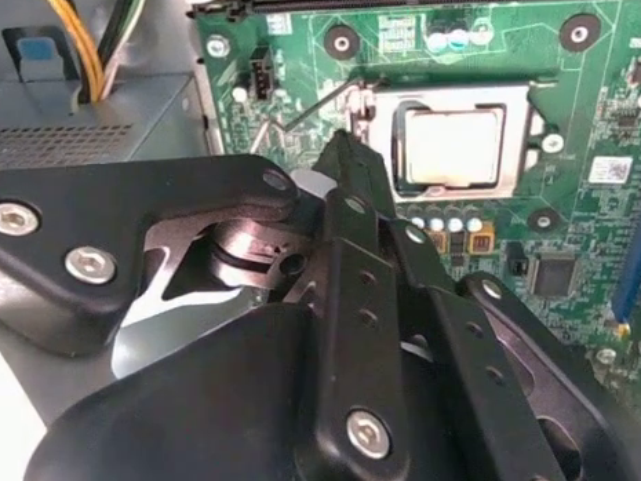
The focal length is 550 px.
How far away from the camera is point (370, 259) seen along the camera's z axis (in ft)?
0.34

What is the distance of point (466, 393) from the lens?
0.273ft

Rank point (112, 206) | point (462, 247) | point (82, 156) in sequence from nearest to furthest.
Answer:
point (112, 206)
point (82, 156)
point (462, 247)

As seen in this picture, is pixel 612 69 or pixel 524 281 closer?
pixel 612 69

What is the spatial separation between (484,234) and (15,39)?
19.9 centimetres

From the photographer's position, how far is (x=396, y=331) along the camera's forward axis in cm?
8.8

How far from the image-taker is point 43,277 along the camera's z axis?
2.68 inches

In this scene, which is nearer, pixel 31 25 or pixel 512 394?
pixel 512 394

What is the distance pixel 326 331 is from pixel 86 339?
33mm

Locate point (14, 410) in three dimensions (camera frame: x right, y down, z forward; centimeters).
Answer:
(-3.8, 2.1, 6.8)

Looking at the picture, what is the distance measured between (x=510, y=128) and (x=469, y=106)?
0.055ft

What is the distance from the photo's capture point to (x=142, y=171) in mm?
96

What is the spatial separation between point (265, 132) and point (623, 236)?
0.480ft

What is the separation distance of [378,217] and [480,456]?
0.07m

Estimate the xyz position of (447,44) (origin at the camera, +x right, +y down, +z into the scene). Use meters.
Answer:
(0.042, -0.064, 0.176)

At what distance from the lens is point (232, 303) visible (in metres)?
0.12

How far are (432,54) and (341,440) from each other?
147 millimetres

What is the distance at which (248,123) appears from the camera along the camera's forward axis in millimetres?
205

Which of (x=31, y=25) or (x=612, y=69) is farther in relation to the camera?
(x=31, y=25)

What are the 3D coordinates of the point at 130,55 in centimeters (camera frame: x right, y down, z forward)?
(-7.3, -7.0, 20.2)

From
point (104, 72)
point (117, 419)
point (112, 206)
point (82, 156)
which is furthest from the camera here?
point (104, 72)

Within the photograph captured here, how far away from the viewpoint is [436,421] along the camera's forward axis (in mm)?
84

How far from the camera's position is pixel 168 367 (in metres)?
0.07
